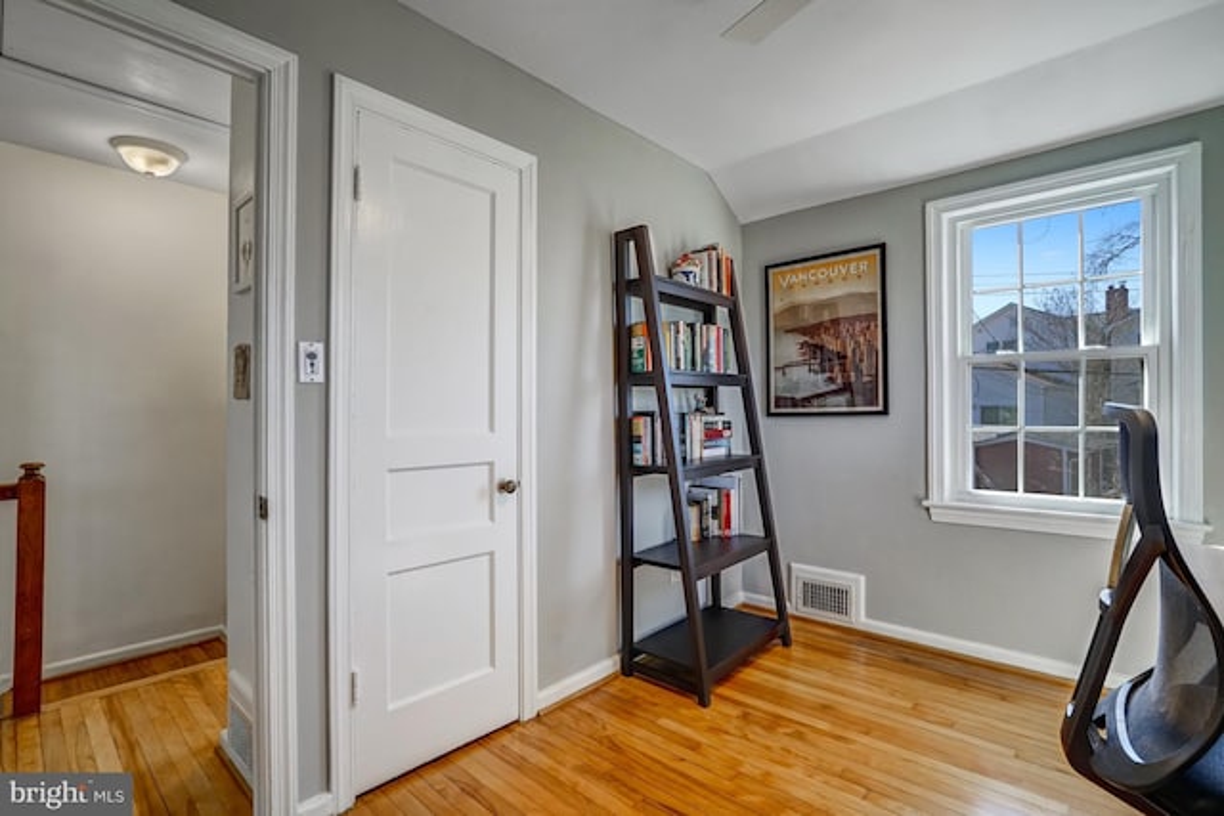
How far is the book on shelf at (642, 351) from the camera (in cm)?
249.0
